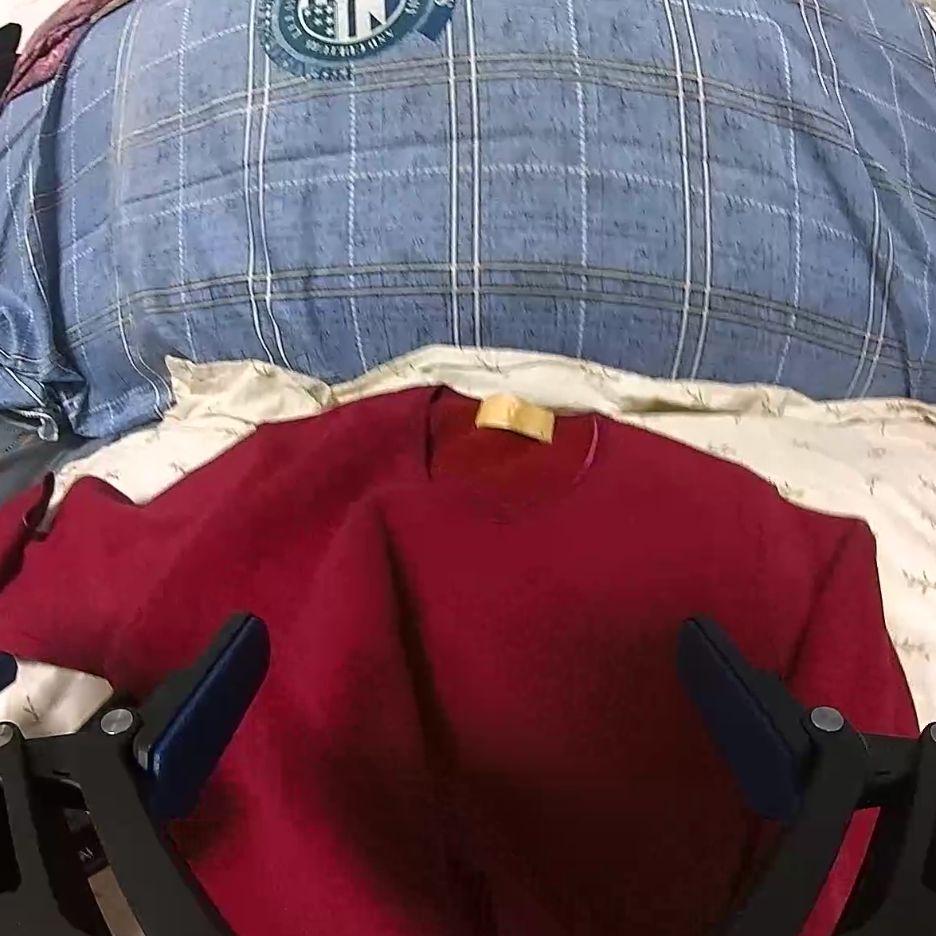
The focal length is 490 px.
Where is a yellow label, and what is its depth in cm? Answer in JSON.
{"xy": [513, 419], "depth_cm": 29.5}
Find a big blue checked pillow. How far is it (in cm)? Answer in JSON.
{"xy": [500, 207], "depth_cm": 30.1}
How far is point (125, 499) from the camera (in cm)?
25.7
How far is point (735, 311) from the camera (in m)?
0.302
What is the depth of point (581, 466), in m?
0.279
